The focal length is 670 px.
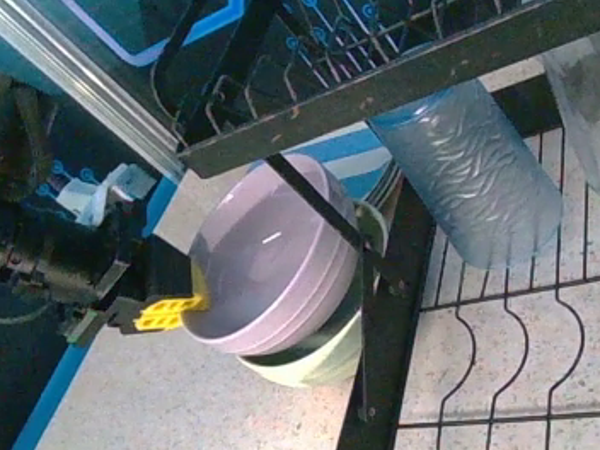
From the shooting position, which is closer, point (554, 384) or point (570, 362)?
point (554, 384)

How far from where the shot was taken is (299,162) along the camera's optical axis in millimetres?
475

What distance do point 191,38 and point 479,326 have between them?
53.2 cm

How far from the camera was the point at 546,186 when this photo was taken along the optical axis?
0.44 meters

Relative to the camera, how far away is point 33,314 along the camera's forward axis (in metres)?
0.85

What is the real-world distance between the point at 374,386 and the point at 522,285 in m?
0.12

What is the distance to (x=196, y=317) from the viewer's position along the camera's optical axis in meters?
0.50

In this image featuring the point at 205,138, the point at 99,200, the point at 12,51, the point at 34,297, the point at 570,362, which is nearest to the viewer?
the point at 205,138

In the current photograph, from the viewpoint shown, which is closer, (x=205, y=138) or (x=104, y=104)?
(x=205, y=138)

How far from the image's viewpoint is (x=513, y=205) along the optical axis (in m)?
0.42

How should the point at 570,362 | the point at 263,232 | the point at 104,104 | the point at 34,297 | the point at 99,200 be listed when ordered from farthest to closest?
1. the point at 104,104
2. the point at 263,232
3. the point at 99,200
4. the point at 34,297
5. the point at 570,362

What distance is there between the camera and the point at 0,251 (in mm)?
413

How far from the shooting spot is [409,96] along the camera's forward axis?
251 mm

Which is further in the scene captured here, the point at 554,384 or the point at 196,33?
the point at 196,33

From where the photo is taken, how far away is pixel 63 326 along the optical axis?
48.1cm

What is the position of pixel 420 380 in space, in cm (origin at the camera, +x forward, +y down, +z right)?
(45.2, 10.8, 8.3)

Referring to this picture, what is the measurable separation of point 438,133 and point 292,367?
7.35 inches

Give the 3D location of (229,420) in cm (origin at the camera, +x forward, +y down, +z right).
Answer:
(57.3, 16.9, -6.1)

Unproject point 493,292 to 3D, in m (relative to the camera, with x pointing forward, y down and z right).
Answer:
(0.448, 0.046, 0.133)

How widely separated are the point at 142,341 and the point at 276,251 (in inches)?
11.21

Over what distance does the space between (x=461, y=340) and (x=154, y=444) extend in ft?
1.06

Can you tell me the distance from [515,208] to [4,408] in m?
0.68

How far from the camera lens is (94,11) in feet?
2.77
